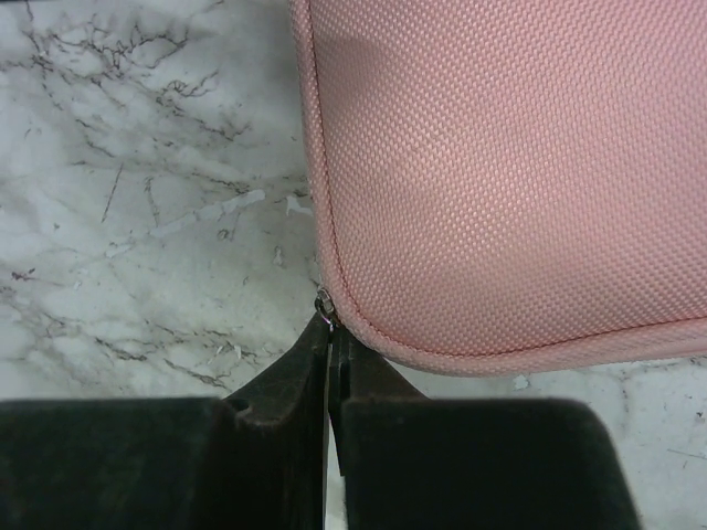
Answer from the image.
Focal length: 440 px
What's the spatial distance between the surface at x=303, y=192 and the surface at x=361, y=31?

0.108m

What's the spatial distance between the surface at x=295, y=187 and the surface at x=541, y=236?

0.131m

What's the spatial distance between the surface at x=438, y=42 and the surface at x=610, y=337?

0.083m

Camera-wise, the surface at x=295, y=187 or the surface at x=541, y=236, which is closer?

The surface at x=541, y=236

